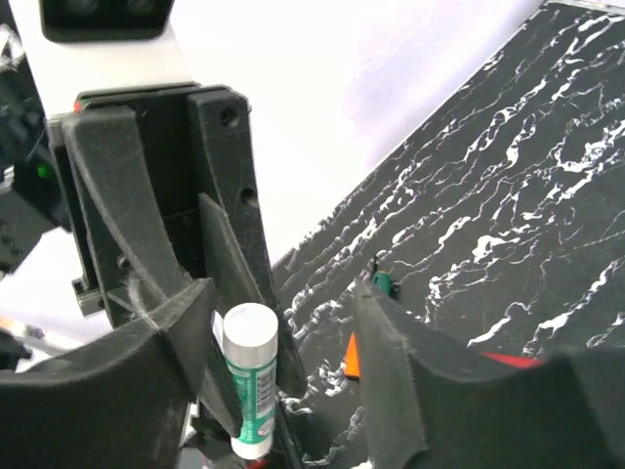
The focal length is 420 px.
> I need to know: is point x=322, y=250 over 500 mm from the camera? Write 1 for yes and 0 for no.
1
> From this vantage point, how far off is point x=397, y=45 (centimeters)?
I'd estimate 67.3 cm.
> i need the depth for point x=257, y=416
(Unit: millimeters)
I'd estimate 156 mm.
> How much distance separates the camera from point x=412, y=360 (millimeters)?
It's 78 mm away.
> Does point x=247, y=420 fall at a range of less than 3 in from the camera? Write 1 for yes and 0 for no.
0
